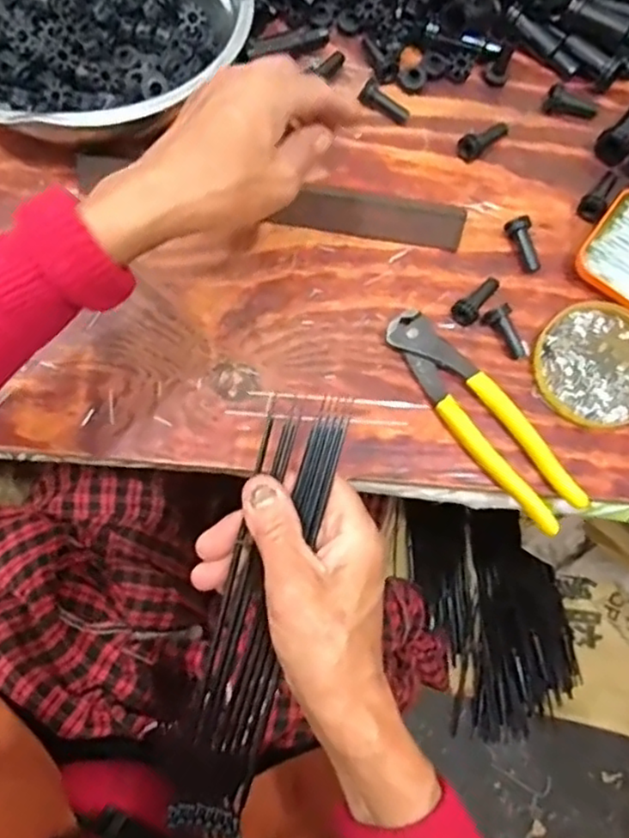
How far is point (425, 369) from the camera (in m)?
0.421
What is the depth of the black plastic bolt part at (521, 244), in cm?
45.7
